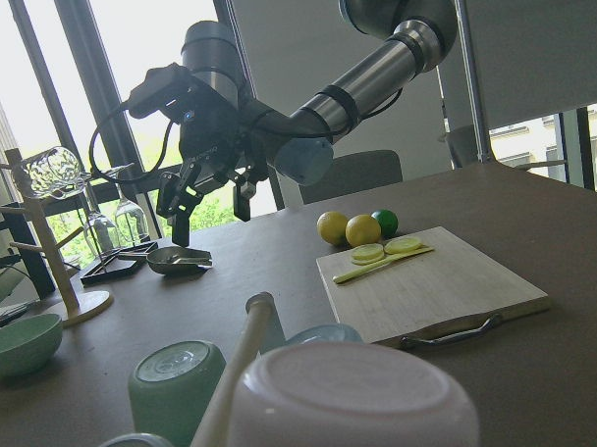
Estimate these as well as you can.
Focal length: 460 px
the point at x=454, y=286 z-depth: 60 cm
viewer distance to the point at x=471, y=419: 11 cm
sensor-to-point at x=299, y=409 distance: 11 cm
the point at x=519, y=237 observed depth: 74 cm
